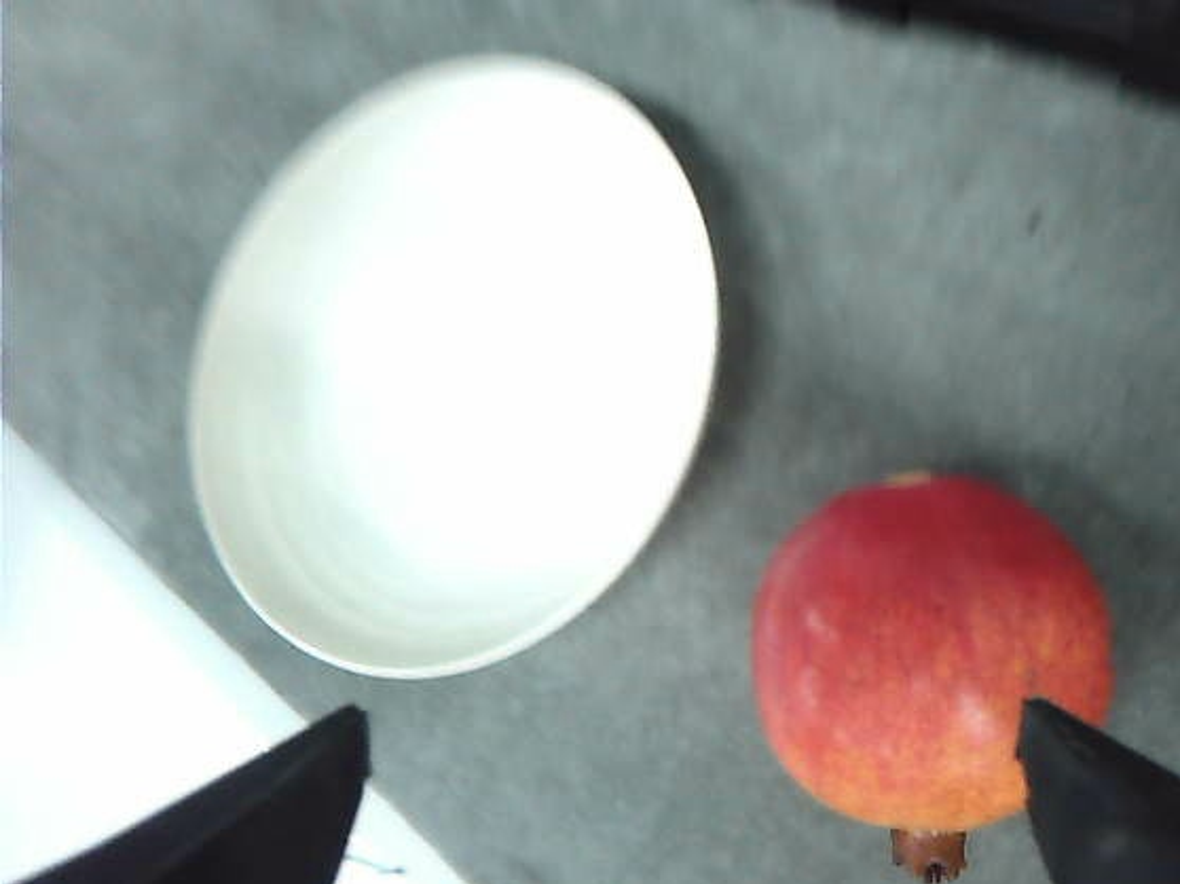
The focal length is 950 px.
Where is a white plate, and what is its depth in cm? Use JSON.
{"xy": [453, 375], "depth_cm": 32.6}
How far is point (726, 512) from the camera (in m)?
0.285
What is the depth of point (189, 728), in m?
0.351
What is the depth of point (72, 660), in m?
0.380
